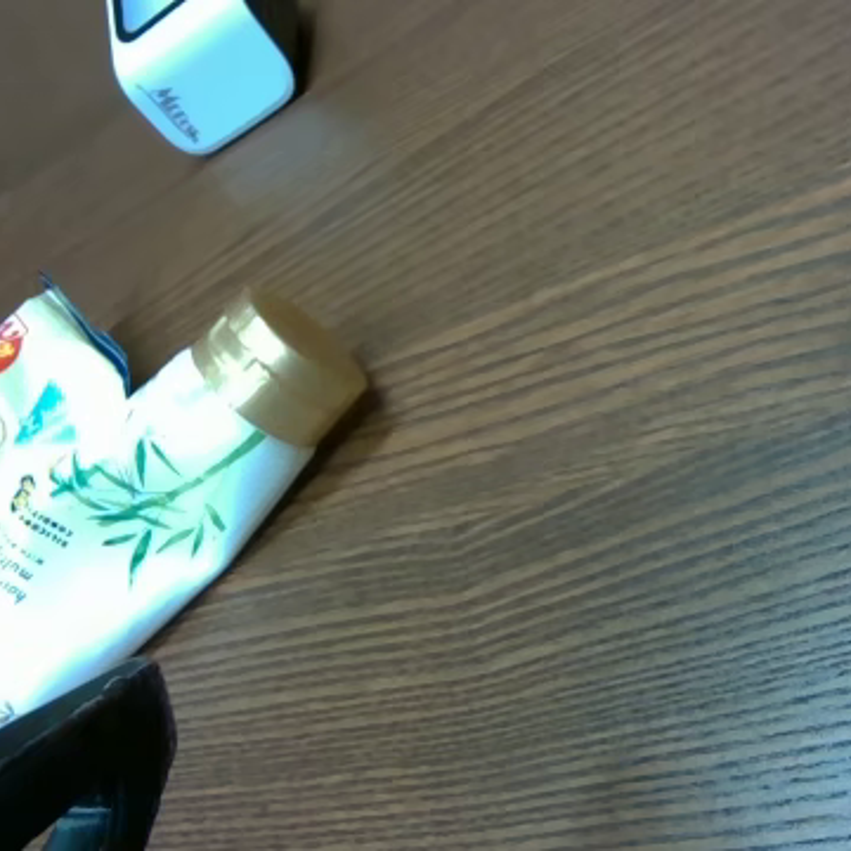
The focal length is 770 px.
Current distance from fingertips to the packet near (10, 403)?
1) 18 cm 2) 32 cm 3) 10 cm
2) 32 cm
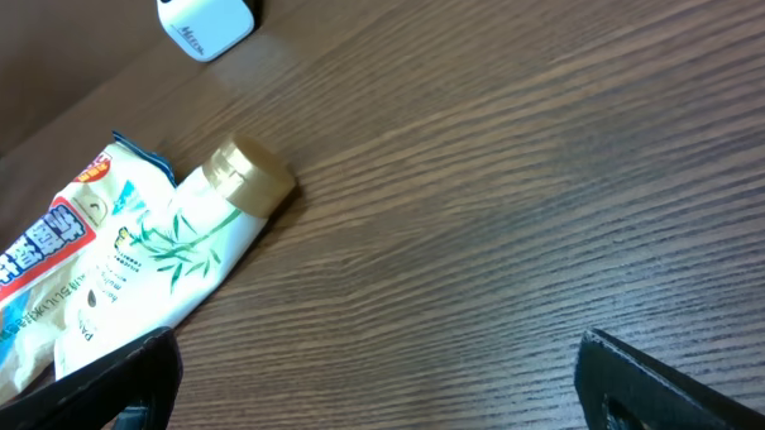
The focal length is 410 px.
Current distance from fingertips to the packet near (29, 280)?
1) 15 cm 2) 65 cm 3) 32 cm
3) 32 cm
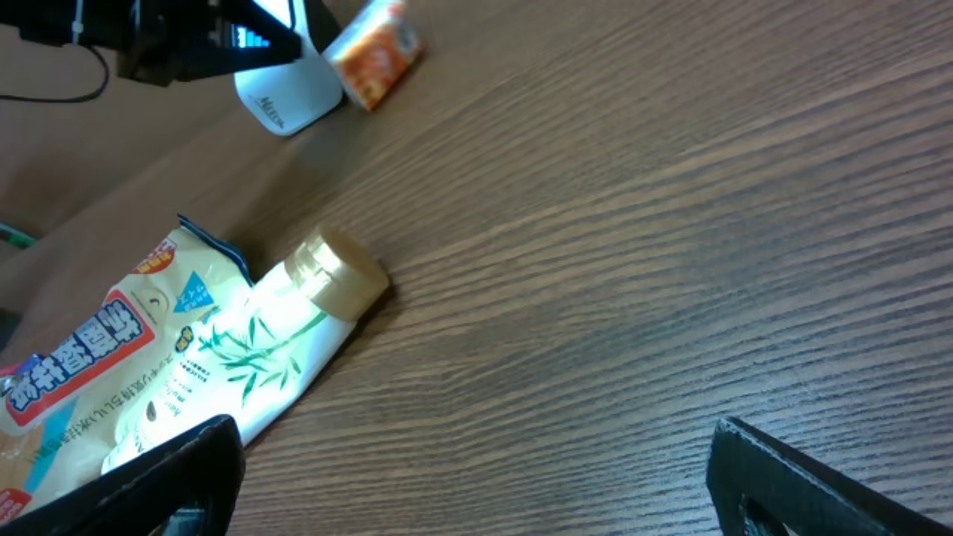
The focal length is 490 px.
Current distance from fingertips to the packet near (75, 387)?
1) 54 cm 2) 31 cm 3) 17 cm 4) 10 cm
2) 31 cm
